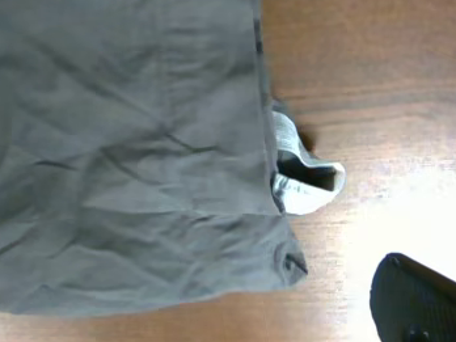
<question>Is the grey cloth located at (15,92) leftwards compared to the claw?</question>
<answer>Yes.</answer>
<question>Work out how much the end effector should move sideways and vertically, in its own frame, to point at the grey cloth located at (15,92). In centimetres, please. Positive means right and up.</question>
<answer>-11.6, -3.8</answer>
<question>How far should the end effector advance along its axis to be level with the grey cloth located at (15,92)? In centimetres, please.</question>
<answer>21.1</answer>
